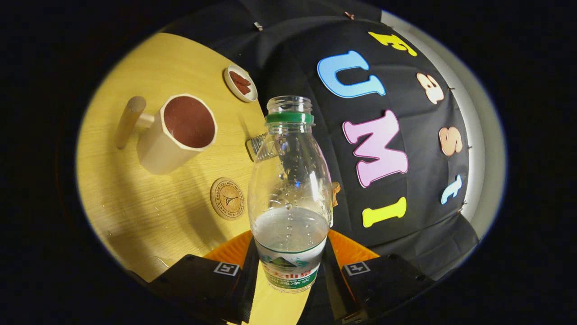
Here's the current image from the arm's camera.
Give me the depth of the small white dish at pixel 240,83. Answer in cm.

About 44.4 centimeters.

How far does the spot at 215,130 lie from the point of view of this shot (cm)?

Roughly 14.5 centimeters from the viewpoint.

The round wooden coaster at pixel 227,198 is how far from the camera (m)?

0.252 meters.

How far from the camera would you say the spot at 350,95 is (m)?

Its depth is about 0.552 meters.

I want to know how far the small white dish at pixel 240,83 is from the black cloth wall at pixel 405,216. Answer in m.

My estimate is 1.143 meters.

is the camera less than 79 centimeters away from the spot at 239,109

yep

